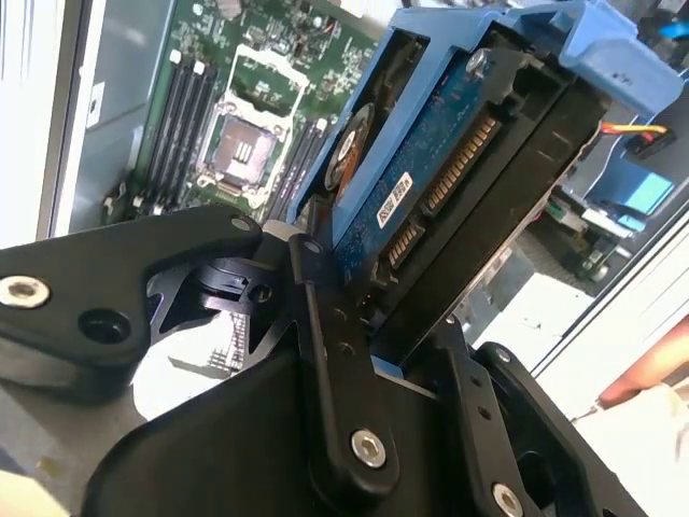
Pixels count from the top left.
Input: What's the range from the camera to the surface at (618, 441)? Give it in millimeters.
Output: It's about 850 millimeters away.
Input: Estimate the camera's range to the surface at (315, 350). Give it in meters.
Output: I'd estimate 0.078 meters.
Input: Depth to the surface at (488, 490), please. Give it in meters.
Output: That's 0.068 meters.
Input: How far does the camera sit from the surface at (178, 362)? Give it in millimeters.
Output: 379 millimeters from the camera.
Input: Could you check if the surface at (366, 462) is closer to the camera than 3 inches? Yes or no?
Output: yes
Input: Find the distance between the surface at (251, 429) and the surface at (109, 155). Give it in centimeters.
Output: ~36.1 centimeters
